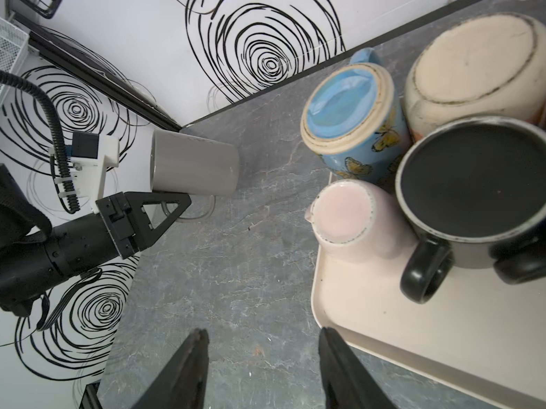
Compared with the black mug at pixel column 482, row 177, the jaws are further to the left in the image.
Moving the light blue mug at pixel column 355, row 132 over to the black mug at pixel column 482, row 177 requires a horizontal shift in the frame to the right.
Sliding the beige tray at pixel column 507, row 343 over to the black mug at pixel column 482, row 177 would move it in the image in this vertical direction: up.
To place the beige tray at pixel column 507, row 343 at the light blue mug at pixel column 355, row 132, the robot would have to move it horizontally to the left in the image.
In image terms, the vertical direction the light blue mug at pixel column 355, row 132 must move to reach the beige tray at pixel column 507, row 343 is down.
